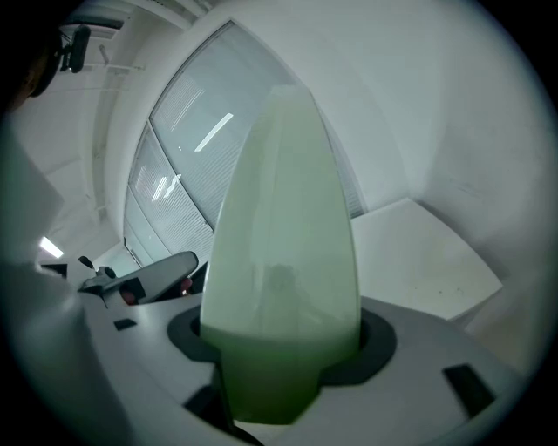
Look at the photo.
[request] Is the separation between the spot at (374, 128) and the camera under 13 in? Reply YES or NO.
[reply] NO
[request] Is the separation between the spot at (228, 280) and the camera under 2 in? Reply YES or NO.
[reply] NO
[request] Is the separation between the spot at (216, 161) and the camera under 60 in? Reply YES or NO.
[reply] YES
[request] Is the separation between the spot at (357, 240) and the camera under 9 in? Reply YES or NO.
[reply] NO
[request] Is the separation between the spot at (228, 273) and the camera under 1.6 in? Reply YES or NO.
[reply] NO
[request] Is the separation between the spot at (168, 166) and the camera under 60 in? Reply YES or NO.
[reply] YES
